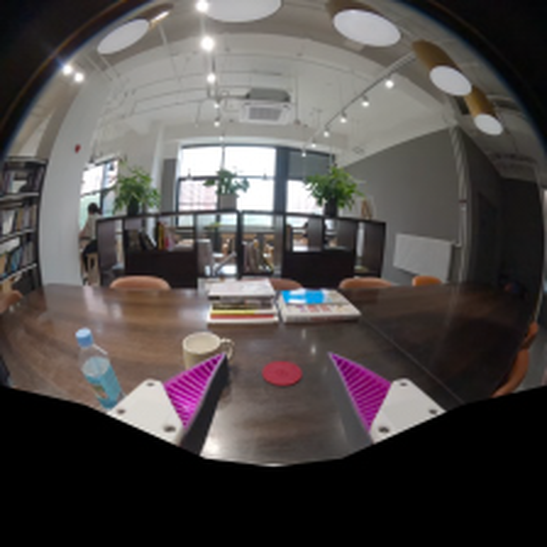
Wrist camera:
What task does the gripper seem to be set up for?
It seems to be about to move the mug onto the round coaster.
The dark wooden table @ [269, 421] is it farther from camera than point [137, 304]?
Nope
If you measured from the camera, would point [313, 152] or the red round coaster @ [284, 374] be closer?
The red round coaster @ [284, 374]
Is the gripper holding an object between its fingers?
No, there is nothing held between its fingers.
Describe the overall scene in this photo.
A gripper with bright magenta inner fingers reaches over a dark wooden table holding a bottle, a pale mug, a red round coaster and stacks of books. Behind the table are chairs, dark shelving topped with green potted plants, and large windows. The room has a white ceiling with track lights and large round lamps.
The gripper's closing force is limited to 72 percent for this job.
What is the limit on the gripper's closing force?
The closing force is limited to 72 percent.
